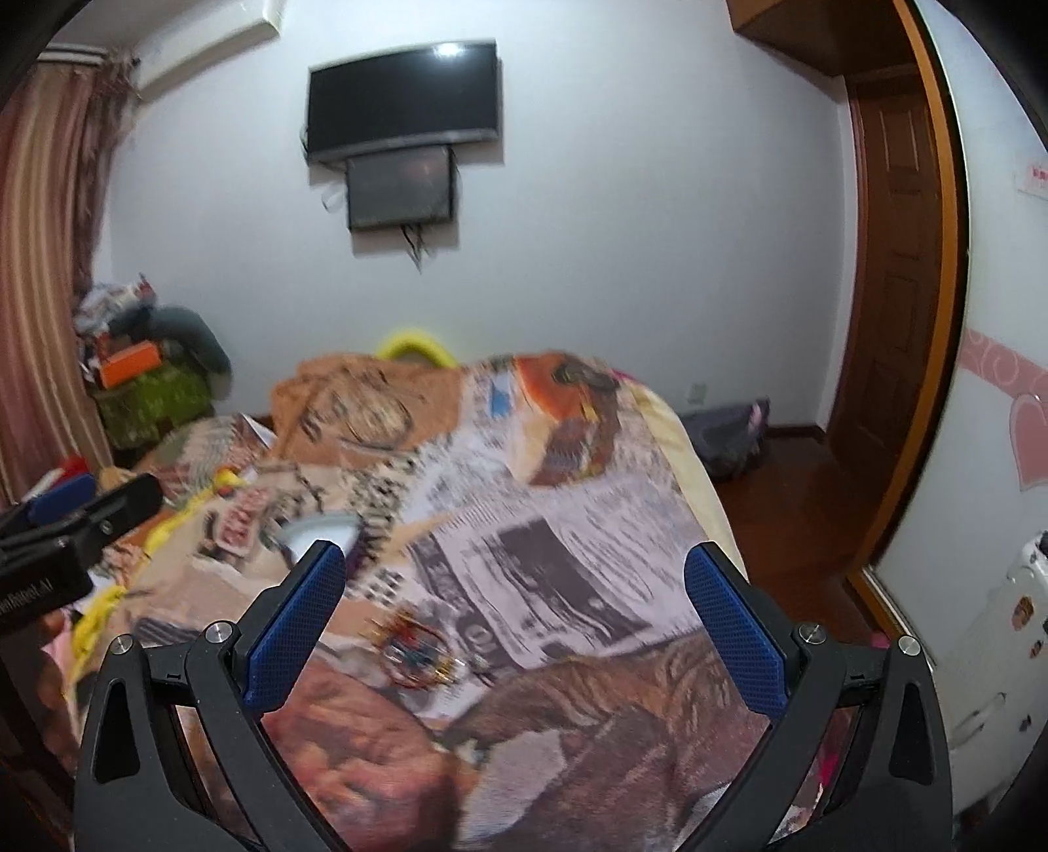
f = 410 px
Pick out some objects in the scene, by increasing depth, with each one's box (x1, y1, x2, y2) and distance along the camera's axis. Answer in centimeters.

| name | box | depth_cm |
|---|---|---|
| yellow cloth | [627, 382, 748, 579] | 56.2 |
| dark gray bag | [681, 398, 770, 482] | 144.3 |
| yellow curved object | [376, 330, 458, 368] | 149.5 |

